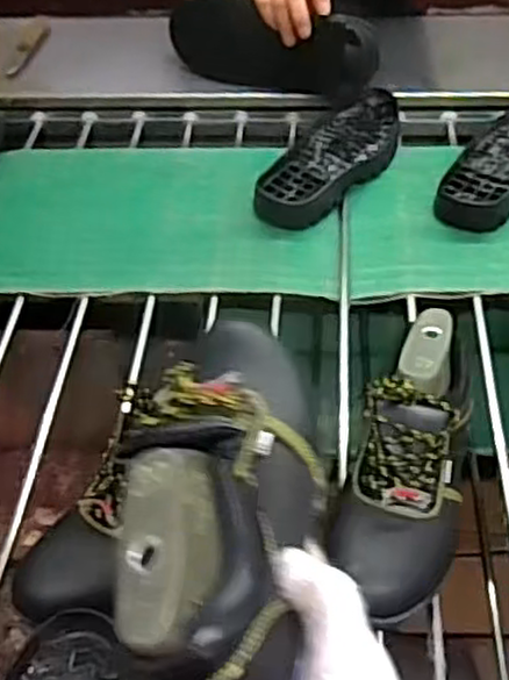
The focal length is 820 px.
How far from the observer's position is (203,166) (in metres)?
1.06

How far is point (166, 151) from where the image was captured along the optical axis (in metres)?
1.08

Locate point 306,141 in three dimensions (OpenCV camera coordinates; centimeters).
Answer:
(6.7, -25.0, 106.4)

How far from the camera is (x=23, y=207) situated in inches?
40.37

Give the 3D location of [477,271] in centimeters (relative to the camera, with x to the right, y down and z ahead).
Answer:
(24.0, -7.1, 88.2)

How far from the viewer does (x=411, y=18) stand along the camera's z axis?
4.712 ft

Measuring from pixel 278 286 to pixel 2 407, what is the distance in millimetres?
354

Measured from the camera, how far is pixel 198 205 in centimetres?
101.8

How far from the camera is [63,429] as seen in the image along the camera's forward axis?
0.92 meters

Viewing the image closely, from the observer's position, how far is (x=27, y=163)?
107.9 cm

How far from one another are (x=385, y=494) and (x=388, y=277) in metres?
0.35

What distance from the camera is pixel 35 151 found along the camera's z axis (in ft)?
3.58

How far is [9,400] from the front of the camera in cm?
96.2

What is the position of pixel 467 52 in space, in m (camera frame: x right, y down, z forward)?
(0.355, -0.472, 1.387)

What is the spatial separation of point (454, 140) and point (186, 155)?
35.0 centimetres
